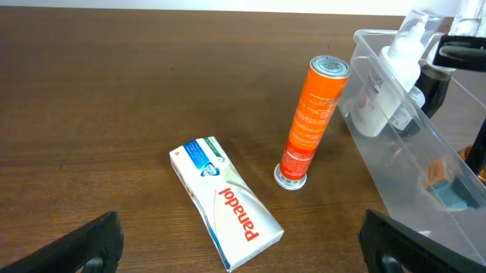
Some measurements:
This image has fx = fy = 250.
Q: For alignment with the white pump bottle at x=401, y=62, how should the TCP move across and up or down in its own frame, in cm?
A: right: 16.0 centimeters, up: 3.1 centimeters
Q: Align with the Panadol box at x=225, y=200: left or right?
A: left
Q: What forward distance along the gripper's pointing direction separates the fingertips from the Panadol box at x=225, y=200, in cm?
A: 9.3 centimeters
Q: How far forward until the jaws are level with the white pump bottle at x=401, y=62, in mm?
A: 185 millimeters
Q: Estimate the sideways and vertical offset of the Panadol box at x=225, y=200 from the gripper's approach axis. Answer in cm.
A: left: 1.4 centimeters, down: 6.8 centimeters
